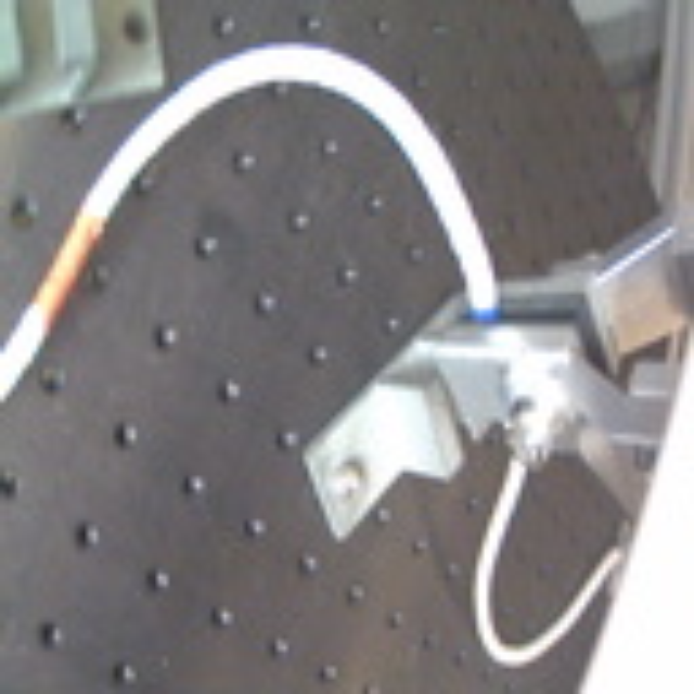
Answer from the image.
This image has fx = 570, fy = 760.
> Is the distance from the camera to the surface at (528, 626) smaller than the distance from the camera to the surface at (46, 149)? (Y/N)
N.
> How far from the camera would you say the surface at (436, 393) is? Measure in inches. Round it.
8 inches.
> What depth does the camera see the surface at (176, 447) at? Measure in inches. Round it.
7 inches.
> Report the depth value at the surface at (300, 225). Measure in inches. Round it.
8 inches.
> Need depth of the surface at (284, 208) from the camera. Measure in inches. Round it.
7 inches.
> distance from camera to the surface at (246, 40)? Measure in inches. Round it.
7 inches.
